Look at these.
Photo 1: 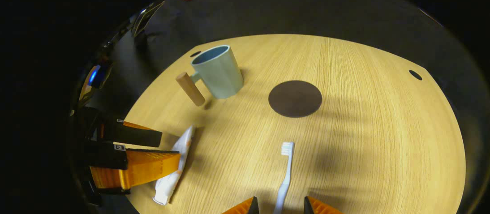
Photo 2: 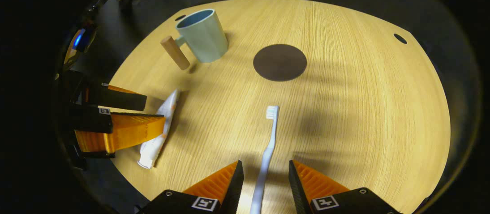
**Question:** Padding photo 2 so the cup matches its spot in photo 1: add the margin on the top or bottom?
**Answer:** Top.

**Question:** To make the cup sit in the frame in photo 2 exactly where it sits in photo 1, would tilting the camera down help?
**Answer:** No.

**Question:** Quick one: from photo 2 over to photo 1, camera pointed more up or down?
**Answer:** Up.

